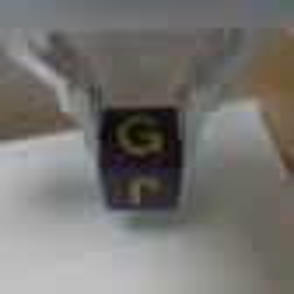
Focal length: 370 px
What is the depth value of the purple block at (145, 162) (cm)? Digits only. 17.8
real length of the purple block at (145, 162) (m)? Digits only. 0.056
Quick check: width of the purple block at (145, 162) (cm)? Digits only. 3.9
